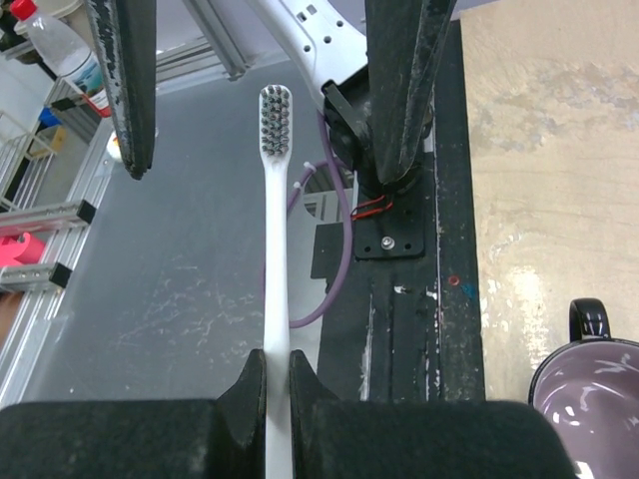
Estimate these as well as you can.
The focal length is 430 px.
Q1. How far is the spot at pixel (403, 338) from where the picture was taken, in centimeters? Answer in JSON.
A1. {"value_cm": 39.7}

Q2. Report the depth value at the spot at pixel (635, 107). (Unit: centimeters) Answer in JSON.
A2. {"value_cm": 43.4}

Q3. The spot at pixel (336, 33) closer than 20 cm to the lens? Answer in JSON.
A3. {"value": false}

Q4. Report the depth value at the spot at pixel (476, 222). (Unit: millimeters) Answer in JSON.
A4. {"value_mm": 433}

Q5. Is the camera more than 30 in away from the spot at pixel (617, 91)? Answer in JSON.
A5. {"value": false}

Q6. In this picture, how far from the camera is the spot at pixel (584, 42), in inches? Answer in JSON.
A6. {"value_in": 19.4}

